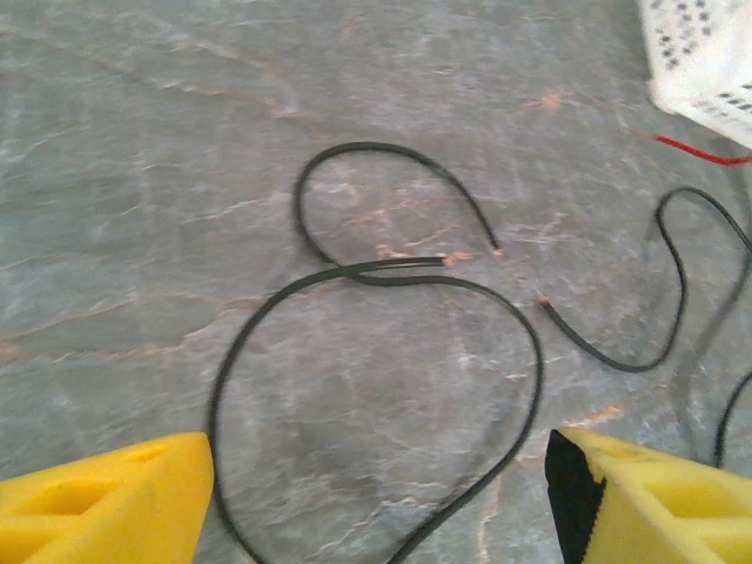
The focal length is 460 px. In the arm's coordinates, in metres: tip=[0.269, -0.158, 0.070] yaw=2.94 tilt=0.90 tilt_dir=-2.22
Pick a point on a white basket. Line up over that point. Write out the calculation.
White basket: pixel (698, 40)
Where the gripper would land: (286, 451)
Offset right in the picture ≈ 0.224 m
Offset up in the picture ≈ 0.225 m
Picture right, in the arm's axes = (cos(yaw), sin(yaw)) = (cos(2.94), sin(2.94)) = (-0.980, 0.200)
Picture up, in the arm's axes = (-sin(yaw), cos(yaw)) = (-0.200, -0.980)
Move = offset right × picture right + offset up × picture up = 0.224 × (-0.980, 0.200) + 0.225 × (-0.200, -0.980) = (-0.265, -0.176) m
Target = tip + move = (0.269, -0.158) + (-0.265, -0.176) = (0.004, -0.334) m
Length of the move = √((-0.265)² + (-0.176)²) = 0.318 m
Lined up already (within 0.02 m)? 0.318 ≥ 0.02, so no
